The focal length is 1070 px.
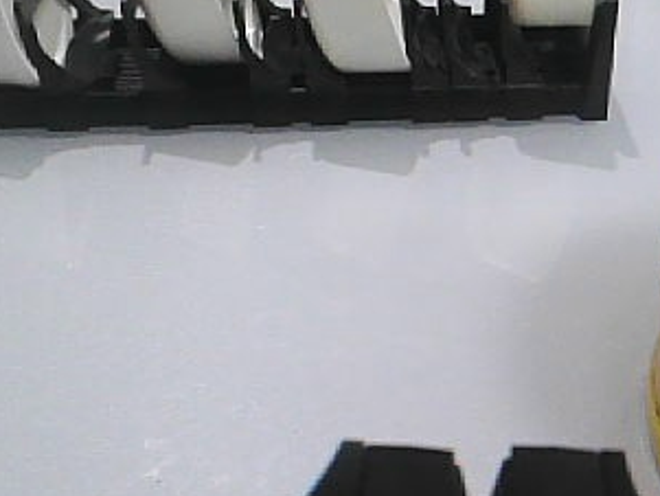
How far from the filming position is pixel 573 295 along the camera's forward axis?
522mm

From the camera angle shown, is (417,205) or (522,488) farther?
(417,205)

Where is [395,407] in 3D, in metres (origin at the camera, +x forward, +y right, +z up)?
(0.466, 0.028, -0.069)

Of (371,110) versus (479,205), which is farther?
(371,110)

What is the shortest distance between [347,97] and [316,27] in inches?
1.85

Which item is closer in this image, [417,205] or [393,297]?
[393,297]

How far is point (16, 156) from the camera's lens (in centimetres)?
65.1

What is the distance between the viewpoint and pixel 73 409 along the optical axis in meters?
0.478

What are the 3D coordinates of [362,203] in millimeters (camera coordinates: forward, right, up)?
(598, 18, 25)

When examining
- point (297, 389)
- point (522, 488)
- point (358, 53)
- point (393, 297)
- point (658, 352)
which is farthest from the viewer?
point (358, 53)

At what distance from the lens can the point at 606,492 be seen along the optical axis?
10.1 centimetres

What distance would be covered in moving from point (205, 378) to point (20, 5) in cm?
27.6

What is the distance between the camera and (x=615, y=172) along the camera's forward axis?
0.611 m

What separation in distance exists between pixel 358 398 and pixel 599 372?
11.0cm

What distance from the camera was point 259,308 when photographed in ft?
1.727

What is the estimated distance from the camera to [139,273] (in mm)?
554

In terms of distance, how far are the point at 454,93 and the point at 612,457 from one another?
0.553 metres

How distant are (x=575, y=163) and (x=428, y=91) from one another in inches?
3.91

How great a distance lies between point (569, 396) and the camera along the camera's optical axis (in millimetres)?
464

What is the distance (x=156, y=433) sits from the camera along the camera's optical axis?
0.462m

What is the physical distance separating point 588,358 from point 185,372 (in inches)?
7.19

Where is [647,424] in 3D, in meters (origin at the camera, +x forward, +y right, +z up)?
(0.447, 0.136, -0.076)

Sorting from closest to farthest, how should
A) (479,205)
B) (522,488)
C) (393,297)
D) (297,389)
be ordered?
(522,488) < (297,389) < (393,297) < (479,205)
